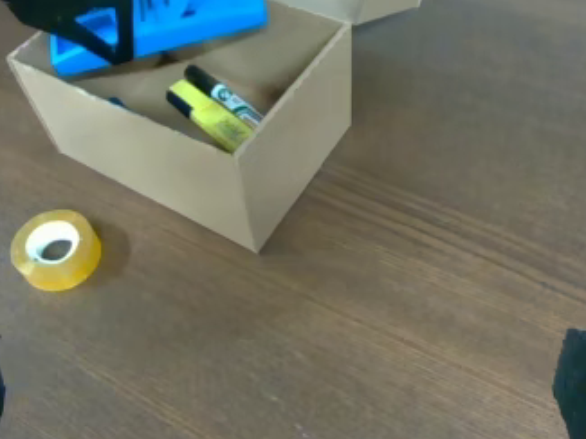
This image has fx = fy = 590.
> Give me the side offset to the yellow tape roll, measured from the fingertips.
Just about 15.1 cm to the left.
> Please say if the yellow highlighter is on the left or right of the tool.
Left for the yellow highlighter.
